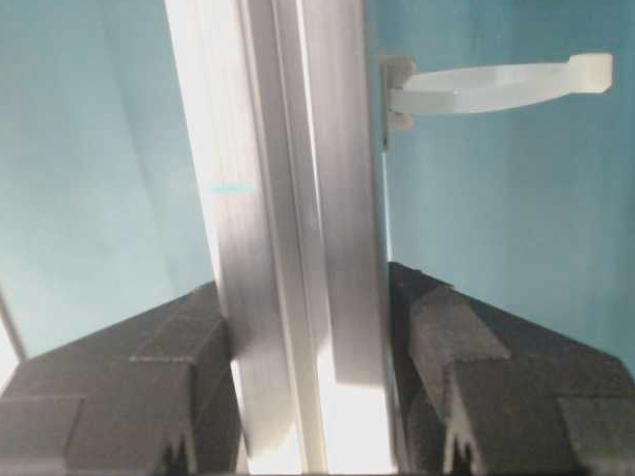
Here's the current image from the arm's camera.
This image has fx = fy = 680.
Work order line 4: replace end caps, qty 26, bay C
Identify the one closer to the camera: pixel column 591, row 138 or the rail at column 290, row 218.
rail at column 290, row 218
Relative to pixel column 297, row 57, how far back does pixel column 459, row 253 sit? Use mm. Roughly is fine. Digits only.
320
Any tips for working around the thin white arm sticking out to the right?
Approach it slowly and avoid pushing sideways on it, since it's slender and sticks out.
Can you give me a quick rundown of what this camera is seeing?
Two dark, ribbed gripper fingers come in from the lower corners, on either side of long, shiny metallic strips running up the middle of the frame. A curved, whitish arm sticks out at the upper right. The background is a blurry blue-green surface.
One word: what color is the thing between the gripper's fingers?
Silver
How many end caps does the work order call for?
It calls for 26 end caps.
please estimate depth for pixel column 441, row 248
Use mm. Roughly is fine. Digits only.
430
